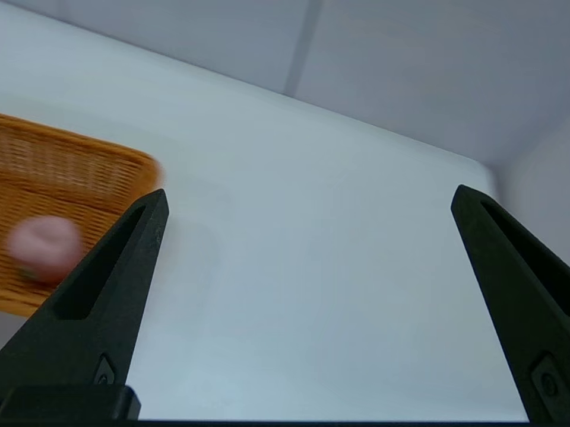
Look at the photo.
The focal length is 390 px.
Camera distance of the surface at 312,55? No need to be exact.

The surface at 312,55 lies at roughly 28 in from the camera.

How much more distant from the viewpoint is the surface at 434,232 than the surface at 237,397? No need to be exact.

The distance from the camera to the surface at 434,232 minus the distance to the surface at 237,397 comes out to 10 in.

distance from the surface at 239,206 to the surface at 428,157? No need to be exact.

From the surface at 239,206 to the surface at 428,157 it is 17 in.

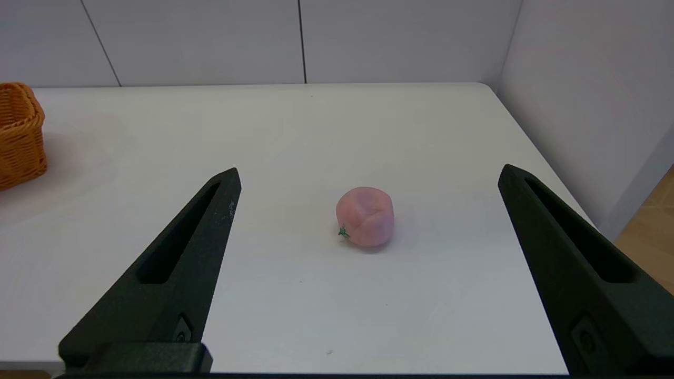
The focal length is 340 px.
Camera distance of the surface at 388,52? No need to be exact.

The surface at 388,52 lies at roughly 26 in from the camera.

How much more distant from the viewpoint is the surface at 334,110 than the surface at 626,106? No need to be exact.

The distance from the camera to the surface at 334,110 minus the distance to the surface at 626,106 comes out to 9 in.

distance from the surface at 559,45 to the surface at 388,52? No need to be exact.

From the surface at 559,45 to the surface at 388,52 it is 11 in.

